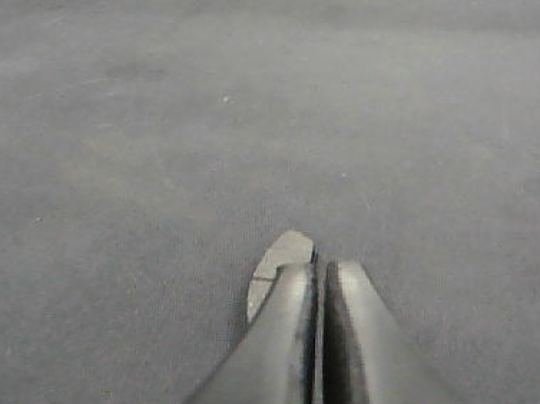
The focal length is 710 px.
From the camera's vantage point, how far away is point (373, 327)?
95mm

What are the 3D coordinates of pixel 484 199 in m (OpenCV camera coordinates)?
(0.167, -0.001, 0.544)

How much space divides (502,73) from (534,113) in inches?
3.49

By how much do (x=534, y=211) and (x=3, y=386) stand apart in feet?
1.239

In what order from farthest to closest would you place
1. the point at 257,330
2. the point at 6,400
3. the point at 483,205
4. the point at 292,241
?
the point at 483,205 > the point at 292,241 > the point at 6,400 > the point at 257,330

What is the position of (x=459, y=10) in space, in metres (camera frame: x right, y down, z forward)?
(0.242, -0.245, 0.879)

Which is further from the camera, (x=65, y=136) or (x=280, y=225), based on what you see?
(x=65, y=136)

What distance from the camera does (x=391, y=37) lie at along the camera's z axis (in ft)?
2.689

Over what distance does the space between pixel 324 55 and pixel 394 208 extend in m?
0.301

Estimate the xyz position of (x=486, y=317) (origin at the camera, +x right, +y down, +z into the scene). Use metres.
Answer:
(0.135, 0.072, 0.444)

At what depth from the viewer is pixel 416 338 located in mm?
434

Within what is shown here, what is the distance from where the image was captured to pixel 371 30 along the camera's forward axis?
0.839 m

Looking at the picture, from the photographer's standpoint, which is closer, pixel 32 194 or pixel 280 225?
pixel 280 225

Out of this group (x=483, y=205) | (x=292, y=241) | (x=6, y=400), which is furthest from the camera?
(x=483, y=205)

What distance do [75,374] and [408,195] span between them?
27.3cm

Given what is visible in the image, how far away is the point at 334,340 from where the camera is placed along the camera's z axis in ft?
0.331

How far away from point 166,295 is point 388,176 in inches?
8.21

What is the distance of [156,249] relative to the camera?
521 mm

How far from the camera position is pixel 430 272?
1.574 feet

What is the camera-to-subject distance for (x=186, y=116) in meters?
0.683

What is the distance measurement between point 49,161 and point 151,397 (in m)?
0.287

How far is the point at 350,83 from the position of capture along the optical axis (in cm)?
72.2

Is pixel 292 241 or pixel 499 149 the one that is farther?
pixel 499 149
